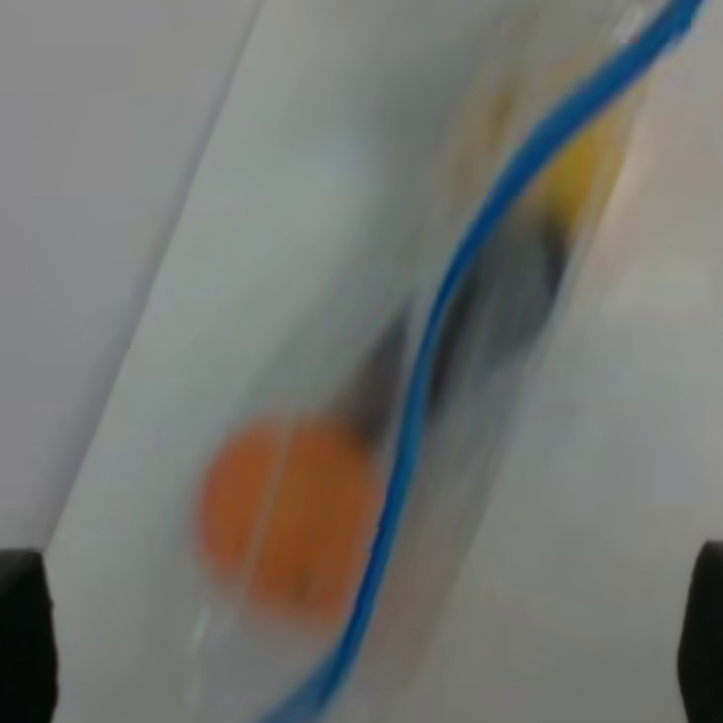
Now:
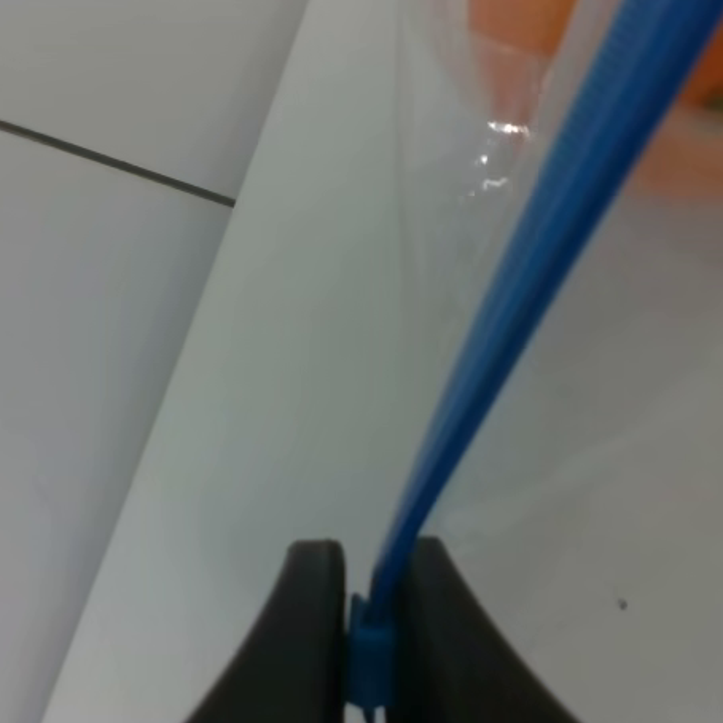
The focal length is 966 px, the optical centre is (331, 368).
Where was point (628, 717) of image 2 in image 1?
out of view
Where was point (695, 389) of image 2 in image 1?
[408, 684]
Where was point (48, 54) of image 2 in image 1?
out of view
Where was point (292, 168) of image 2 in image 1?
[126, 500]
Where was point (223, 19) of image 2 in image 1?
[64, 382]
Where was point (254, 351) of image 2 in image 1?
[97, 638]
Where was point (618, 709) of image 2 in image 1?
out of view
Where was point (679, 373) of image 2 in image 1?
[399, 674]
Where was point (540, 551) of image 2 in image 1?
out of view
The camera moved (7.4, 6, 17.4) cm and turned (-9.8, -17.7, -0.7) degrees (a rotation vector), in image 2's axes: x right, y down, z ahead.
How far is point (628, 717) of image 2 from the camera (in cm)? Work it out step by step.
In image 1: out of view, so can't triangulate
Depth: about 22.2 cm
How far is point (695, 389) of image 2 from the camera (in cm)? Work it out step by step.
In image 1: (408, 684)
Lens distortion: small
Corrected for the turn = (408, 684) rotated by (9.8, 17.7, 0.7) degrees = (714, 527)
Shift in y = 527 - 389 = 138 px
Pixels from centre = 527 - 368 = 159 px
Depth = (focal length * move down - pixels from centre * move ahead) / shift = (966 * 6 - 159 * 17.4) / 138 = (5796 - 2766.6) / 138 = 3029.4 / 138 = 22.0 cm
